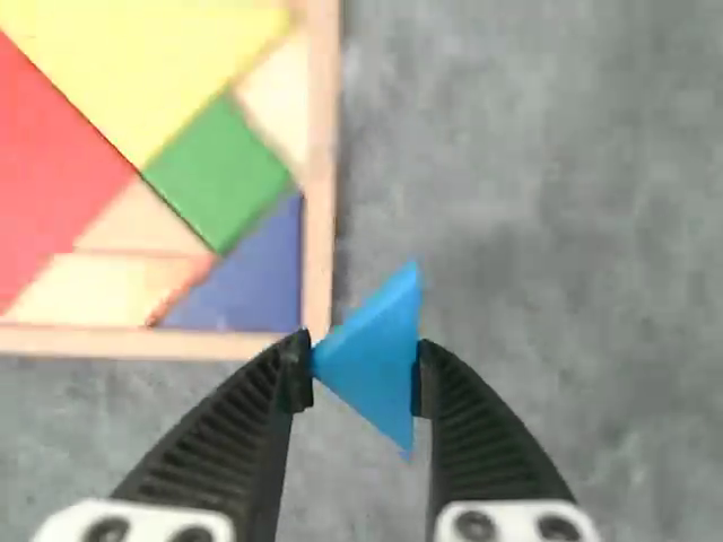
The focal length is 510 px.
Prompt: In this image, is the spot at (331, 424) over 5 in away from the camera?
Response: yes

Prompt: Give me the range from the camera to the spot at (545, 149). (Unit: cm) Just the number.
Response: 17.9

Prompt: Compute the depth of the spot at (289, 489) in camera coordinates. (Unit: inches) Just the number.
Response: 7.7

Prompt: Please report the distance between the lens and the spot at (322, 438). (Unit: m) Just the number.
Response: 0.192

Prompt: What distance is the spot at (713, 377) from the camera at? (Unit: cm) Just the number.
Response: 19.5

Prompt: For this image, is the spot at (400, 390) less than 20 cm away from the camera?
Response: yes

